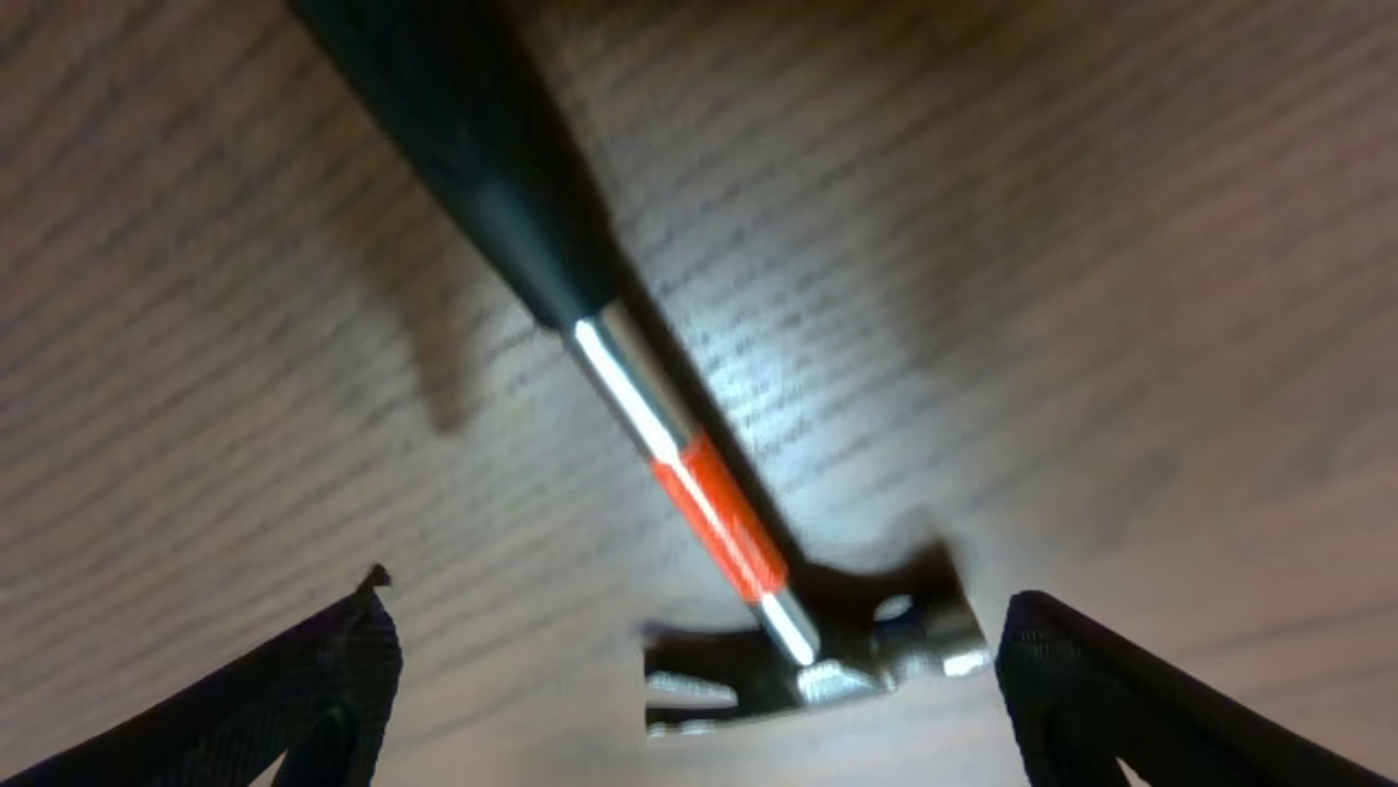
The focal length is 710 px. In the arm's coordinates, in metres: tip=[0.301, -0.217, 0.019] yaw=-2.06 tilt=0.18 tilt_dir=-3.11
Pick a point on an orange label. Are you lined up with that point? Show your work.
Orange label: pixel (702, 488)
Spot straight below the gripper: (679, 529)
Gap right in the picture ≈ 0.003 m
Gap up in the picture ≈ 0.009 m
Picture right, in the arm's axes = (cos(yaw), sin(yaw)) = (cos(-2.06), sin(-2.06)) = (-0.470, -0.883)
Picture up, in the arm's axes = (-sin(yaw), cos(yaw)) = (0.883, -0.470)
Move = gap right · picture right + gap up · picture up = 0.003 · (-0.470, -0.883) + 0.009 · (0.883, -0.470) = (0.007, -0.007) m
Goal = tip + move = (0.301, -0.217) + (0.007, -0.007) = (0.308, -0.224) m
Length of the move = √(0.007² + (-0.007)²) = 0.010 m
Lined up (within 0.02 m)? 0.010 < 0.02, so yes
